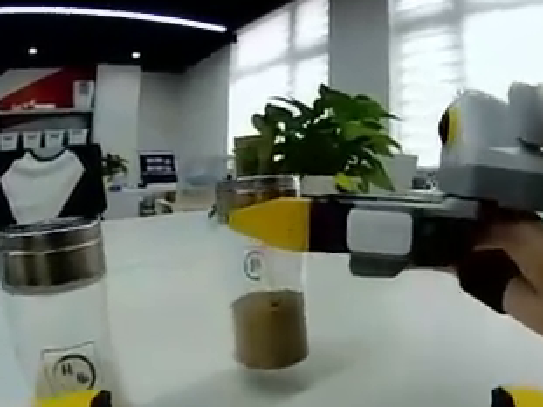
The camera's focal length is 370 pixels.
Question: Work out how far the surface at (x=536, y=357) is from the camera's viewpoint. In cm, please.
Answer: 22.4

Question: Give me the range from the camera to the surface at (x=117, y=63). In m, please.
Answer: 4.834

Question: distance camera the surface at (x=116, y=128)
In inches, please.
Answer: 190.0

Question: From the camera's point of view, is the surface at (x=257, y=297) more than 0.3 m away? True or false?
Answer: False.

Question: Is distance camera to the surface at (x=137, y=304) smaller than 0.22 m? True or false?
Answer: False.

